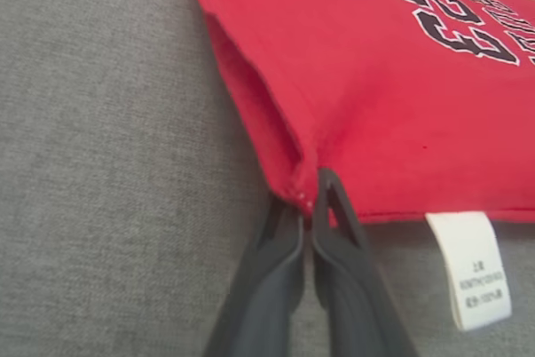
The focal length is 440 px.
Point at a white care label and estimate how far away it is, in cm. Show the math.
Pixel: (478, 296)
Opposite edges: (456, 212), (487, 323)
Size in the image = √((487 - 456)² + (323 - 212)²) = 115 px
Physical size ≈ 3.0 cm
Distance = focal length × physical size / size in the image = 440 × 3.0 / 115 = 11.5 cm
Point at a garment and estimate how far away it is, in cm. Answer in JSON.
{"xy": [423, 80], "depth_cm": 19.8}
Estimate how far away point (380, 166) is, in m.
0.15
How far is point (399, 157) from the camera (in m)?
0.15
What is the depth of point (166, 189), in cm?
14.1
